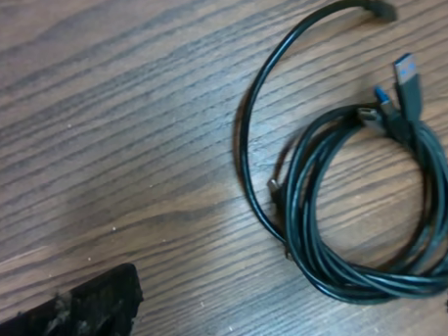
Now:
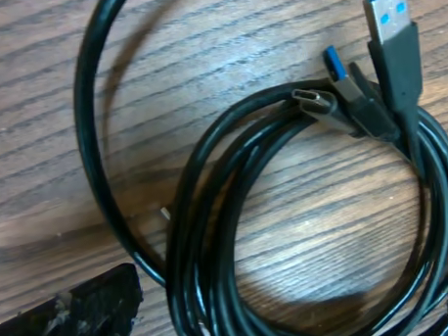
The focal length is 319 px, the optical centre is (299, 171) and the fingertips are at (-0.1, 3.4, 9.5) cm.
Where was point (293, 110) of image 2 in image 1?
[349, 121]
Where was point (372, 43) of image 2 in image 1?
[396, 84]
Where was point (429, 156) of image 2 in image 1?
[428, 153]
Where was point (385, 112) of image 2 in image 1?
[404, 122]
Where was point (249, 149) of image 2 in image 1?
[325, 149]
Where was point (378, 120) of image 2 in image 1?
[400, 127]
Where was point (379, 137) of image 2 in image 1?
[400, 139]
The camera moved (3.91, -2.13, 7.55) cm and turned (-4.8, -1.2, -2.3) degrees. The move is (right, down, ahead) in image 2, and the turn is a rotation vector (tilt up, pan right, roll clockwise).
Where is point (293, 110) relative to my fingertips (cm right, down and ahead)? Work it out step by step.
Same point in image 1: (349, 121)
Lens distortion: small
Corrected for the turn = (349, 121) rotated by (4.8, 1.2, 2.3) degrees = (359, 95)
Disparity in x = 359 - 293 = 66 px
Pixels from centre = 359 - 299 = 60 px
Depth = (focal length · move right - pixels from centre · move ahead) / disparity = (319 · 3.91 - 60 · 7.55) / 66 = (1247.29 - 453) / 66 = 794.29 / 66 = 12.0 cm
Right of the camera = (x - centre x) · depth / focal length = (293 - 299) · 12.0 / 319 = -0.2 cm
Down from the camera = (y - centre y) · depth / focal length = (110 - 171) · 12.0 / 319 = -2.3 cm
Offset = (right, down, depth) - fingertips = (-0.2, -2.3, 12.0) - (-0.1, 3.4, 9.5) = (-0.1, -5.7, 2.5) cm
If I closed now, would that point be between the fingertips? no
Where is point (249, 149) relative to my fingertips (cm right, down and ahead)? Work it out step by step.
Same point in image 1: (325, 149)
Lens distortion: small
Corrected for the turn = (325, 149) rotated by (4.8, 1.2, 2.3) degrees = (333, 123)
Disparity in x = 333 - 249 = 84 px
Pixels from centre = 333 - 299 = 34 px
Depth = (focal length · move right - pixels from centre · move ahead) / disparity = (319 · 3.91 - 34 · 7.55) / 84 = (1247.29 - 256.7) / 84 = 990.59 / 84 = 11.8 cm
Right of the camera = (x - centre x) · depth / focal length = (249 - 299) · 11.8 / 319 = -1.8 cm
Down from the camera = (y - centre y) · depth / focal length = (149 - 171) · 11.8 / 319 = -0.8 cm
Offset = (right, down, depth) - fingertips = (-1.8, -0.8, 11.8) - (-0.1, 3.4, 9.5) = (-1.7, -4.2, 2.3) cm
If I closed now, would that point be between the fingertips? no
